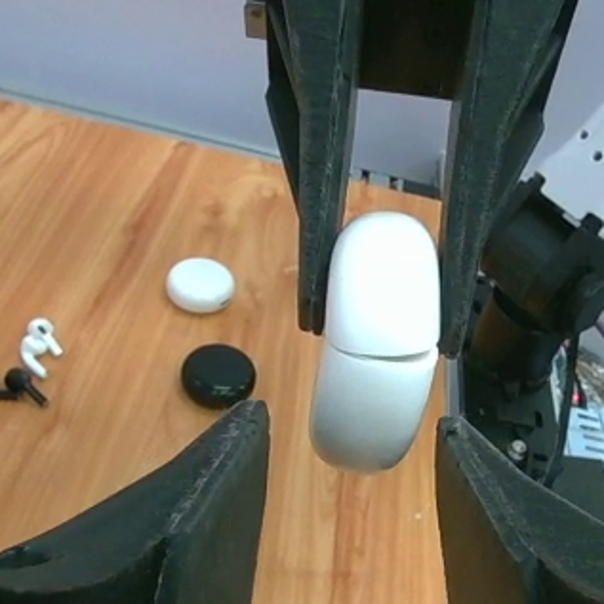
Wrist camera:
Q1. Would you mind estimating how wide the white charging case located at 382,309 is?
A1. about 1.9 centimetres

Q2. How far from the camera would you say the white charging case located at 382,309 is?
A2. about 12.4 centimetres

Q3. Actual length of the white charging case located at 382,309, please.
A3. about 4.6 centimetres

